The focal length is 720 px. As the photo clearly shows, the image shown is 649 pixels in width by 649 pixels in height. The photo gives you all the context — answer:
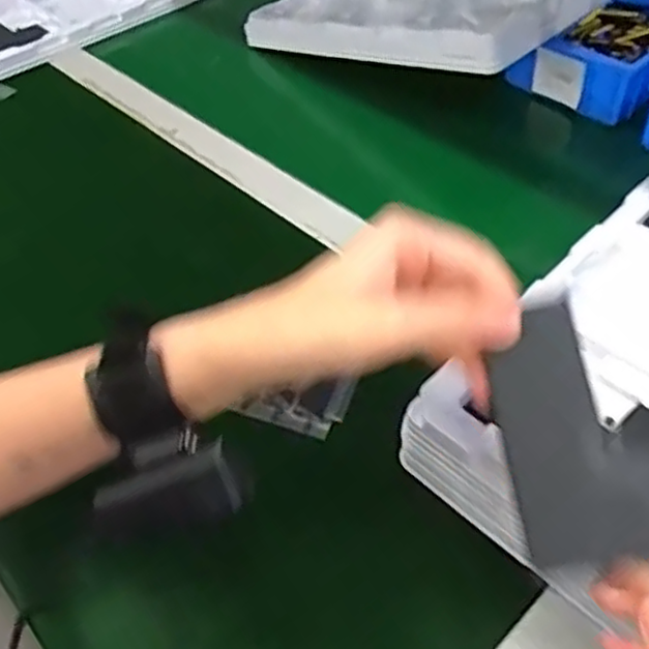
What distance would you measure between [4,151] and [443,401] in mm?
561

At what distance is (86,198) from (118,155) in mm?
60

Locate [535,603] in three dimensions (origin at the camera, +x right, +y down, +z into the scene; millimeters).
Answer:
(102, 135, 361)

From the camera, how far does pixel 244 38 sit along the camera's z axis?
759mm

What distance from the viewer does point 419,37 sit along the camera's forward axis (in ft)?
1.88

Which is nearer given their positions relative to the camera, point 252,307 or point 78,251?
point 252,307

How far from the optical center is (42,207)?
73.9 cm

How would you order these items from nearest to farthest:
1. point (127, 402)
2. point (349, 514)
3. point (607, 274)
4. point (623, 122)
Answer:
point (127, 402), point (349, 514), point (607, 274), point (623, 122)

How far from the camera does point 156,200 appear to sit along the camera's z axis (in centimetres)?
74.9

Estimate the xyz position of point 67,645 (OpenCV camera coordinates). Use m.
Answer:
(-0.128, 0.159, 0.364)

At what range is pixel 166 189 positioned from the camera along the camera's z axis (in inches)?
29.08

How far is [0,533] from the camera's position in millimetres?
354

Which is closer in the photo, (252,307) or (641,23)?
(252,307)

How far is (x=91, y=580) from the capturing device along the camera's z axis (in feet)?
1.18

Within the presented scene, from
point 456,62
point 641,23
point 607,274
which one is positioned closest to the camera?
point 607,274

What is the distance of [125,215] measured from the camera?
29.98 inches

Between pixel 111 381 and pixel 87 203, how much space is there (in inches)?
19.15

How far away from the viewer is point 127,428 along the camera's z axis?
319 millimetres

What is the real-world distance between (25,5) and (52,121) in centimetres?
24.3

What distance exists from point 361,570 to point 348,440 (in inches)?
2.86

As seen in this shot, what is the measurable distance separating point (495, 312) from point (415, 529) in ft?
0.51

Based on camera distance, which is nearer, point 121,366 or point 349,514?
point 121,366

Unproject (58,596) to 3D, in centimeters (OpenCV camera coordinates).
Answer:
(-13.1, 13.4, 35.9)
